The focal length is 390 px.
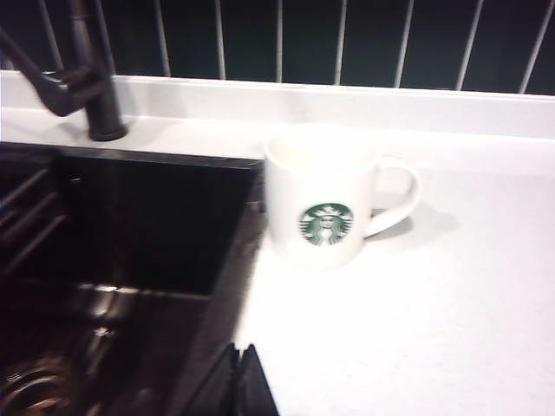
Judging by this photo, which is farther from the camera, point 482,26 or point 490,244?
point 482,26

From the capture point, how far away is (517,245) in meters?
0.340

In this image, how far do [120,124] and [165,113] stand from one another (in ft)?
0.231

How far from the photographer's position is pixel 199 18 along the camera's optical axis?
50.1 cm

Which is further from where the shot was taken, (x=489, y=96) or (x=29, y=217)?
(x=489, y=96)

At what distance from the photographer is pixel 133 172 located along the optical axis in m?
0.459

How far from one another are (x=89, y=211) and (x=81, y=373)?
7.50 inches

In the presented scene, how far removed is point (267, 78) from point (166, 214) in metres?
0.225

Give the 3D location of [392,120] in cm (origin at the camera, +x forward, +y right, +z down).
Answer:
(52.7, 14.7, -11.6)

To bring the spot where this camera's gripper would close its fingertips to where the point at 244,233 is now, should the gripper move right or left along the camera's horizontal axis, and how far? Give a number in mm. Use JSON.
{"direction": "left", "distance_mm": 25}

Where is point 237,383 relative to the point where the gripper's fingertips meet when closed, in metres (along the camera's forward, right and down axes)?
(-0.006, -0.001, 0.003)

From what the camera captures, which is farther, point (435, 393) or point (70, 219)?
point (70, 219)

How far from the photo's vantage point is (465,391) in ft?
0.756

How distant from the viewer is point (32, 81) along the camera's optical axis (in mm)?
410

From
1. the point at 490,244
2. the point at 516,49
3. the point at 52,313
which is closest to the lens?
the point at 490,244

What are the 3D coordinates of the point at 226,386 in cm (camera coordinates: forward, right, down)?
(8.2, -1.2, 3.7)

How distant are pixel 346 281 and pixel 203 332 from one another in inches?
4.46

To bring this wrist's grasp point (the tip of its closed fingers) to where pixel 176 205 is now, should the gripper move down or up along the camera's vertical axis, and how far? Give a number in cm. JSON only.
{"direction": "up", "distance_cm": 3.8}

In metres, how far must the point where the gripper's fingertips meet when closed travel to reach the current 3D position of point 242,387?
0.012

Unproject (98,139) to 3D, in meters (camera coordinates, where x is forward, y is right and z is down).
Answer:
(0.503, -0.234, -0.085)

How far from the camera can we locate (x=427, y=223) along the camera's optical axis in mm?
366

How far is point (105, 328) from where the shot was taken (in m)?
0.505

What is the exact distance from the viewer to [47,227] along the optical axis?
46.5 cm

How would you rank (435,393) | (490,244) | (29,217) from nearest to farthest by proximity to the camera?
(435,393) < (490,244) < (29,217)

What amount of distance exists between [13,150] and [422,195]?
18.21 inches

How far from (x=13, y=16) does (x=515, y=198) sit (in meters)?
0.657

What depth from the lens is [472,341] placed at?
259mm
